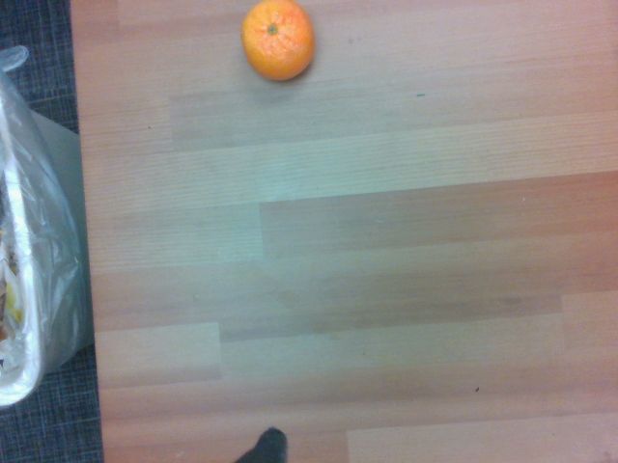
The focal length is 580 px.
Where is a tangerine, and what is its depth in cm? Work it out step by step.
Location: (278, 40)
Edges: (241, 40), (314, 40)
Span in the image = 314 - 241 = 73 px
True span ≈ 5.0 cm
Depth = focal length · true span / span in the image = 580 · 5.0 / 73 = 39.7 cm
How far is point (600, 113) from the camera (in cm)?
41.9
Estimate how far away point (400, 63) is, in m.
0.43
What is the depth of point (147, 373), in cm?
42.3
